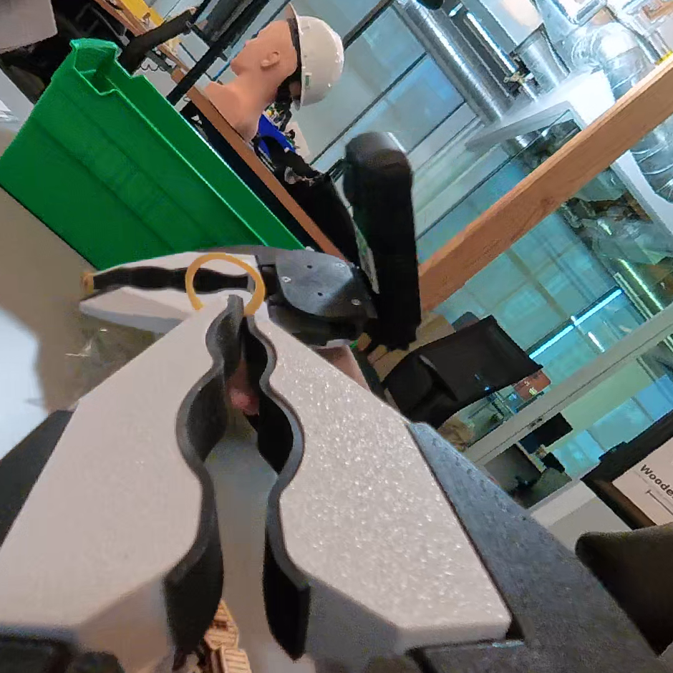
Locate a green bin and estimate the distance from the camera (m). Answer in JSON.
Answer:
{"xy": [117, 189], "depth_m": 0.374}

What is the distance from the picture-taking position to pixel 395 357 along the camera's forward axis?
330.9 cm

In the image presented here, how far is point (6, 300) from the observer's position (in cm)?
27.6

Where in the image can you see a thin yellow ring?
(225, 280)

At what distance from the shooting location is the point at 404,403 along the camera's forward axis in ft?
7.821

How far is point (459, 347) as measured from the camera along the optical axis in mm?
2592

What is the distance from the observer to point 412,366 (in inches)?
98.66

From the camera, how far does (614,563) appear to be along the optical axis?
1.331ft

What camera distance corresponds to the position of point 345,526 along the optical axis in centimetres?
7.6

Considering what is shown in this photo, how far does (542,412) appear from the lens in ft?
13.027
